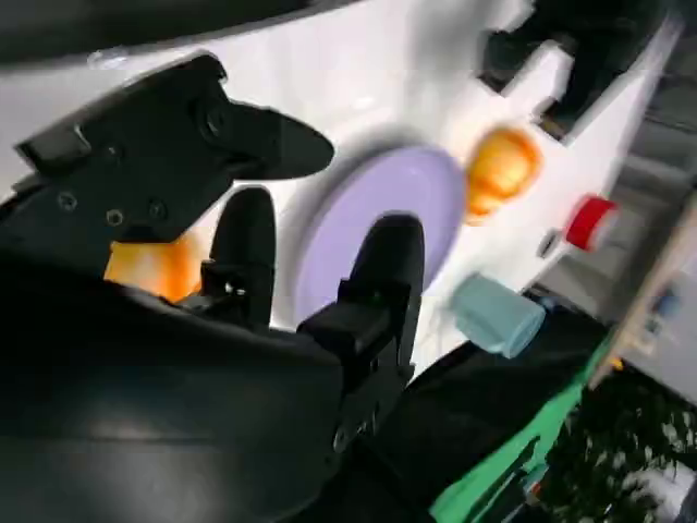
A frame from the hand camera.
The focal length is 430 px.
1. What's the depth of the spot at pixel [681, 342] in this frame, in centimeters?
218.8 centimeters
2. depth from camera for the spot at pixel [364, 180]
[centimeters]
31.8 centimeters
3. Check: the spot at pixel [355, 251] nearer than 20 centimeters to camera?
no
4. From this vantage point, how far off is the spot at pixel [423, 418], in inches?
39.2 inches
